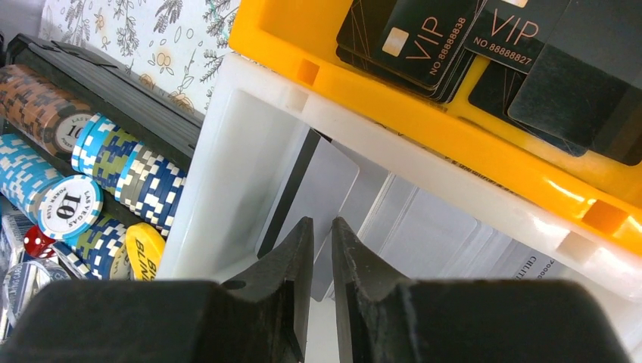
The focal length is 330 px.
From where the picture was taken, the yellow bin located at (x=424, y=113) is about 9.1 centimeters away.
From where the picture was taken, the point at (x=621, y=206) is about 7.7 centimeters away.
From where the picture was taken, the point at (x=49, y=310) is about 3.2 centimeters away.
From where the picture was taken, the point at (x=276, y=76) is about 11.0 centimeters away.
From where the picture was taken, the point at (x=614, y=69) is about 12.8 centimeters away.
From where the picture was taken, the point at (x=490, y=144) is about 8.6 centimeters away.
